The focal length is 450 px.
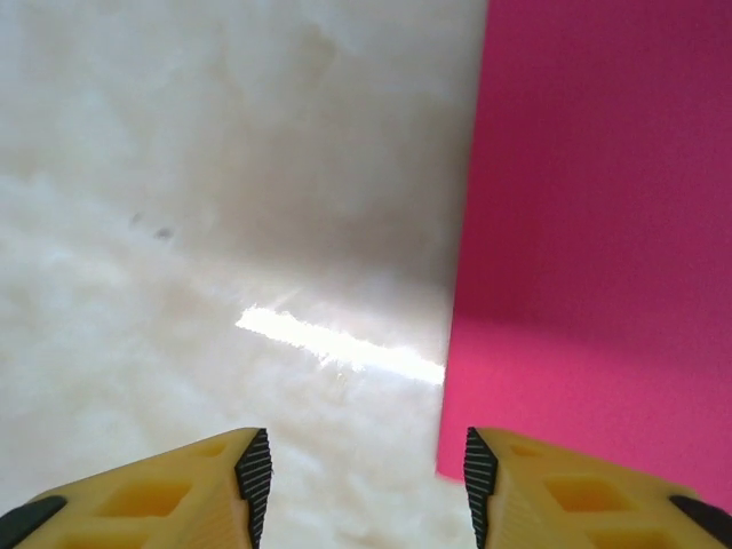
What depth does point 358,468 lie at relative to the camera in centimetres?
15.3

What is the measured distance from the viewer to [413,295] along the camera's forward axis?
133mm

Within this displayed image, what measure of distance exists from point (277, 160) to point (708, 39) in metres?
0.11

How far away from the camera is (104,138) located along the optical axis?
136mm

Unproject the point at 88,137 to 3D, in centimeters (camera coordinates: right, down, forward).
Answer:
(-8.5, -4.4, 13.7)

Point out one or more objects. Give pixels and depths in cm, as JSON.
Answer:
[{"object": "paper", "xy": [595, 229], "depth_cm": 12.0}]

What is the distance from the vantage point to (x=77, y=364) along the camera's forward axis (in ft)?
0.53

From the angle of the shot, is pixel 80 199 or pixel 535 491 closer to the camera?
pixel 535 491

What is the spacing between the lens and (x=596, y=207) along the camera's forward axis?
0.12 m

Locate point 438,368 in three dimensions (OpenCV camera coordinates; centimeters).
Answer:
(2.2, 2.7, 13.8)

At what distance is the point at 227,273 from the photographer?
14.1 centimetres

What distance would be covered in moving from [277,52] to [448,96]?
0.05 meters

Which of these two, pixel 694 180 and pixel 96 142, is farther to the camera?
pixel 96 142

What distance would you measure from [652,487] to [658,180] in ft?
0.27

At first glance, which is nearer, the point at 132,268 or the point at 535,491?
the point at 535,491

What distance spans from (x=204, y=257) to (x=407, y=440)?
8.8 centimetres

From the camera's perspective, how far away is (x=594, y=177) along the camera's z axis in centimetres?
11.6

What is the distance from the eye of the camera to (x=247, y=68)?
12.3 cm
